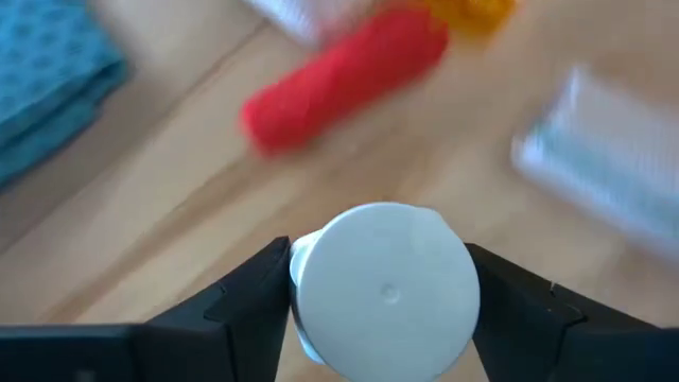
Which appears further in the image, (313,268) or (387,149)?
(387,149)

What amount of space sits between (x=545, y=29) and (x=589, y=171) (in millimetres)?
95

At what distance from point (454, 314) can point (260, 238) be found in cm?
16.0

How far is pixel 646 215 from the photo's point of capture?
159mm

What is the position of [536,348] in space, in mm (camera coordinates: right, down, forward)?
(38, 30, 66)

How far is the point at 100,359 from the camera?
3.5 cm

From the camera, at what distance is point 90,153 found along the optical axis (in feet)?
0.764

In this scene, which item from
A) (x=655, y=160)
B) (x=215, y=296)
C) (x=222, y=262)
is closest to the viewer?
(x=215, y=296)

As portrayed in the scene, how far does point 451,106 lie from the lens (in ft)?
0.675

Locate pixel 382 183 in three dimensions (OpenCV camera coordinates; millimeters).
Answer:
(24, -7, 210)

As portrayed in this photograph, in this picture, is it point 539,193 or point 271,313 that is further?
point 539,193

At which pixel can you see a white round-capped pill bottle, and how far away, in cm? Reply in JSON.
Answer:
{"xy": [384, 292], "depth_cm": 7.9}

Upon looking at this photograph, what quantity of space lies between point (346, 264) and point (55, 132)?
0.792ft

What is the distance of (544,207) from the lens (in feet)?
0.653

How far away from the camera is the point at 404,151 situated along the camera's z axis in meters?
0.209

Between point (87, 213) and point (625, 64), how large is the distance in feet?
1.147

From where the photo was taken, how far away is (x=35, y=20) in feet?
0.682

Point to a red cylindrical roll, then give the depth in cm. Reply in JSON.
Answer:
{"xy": [345, 77], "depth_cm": 17.6}

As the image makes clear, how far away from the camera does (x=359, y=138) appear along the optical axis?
0.696ft
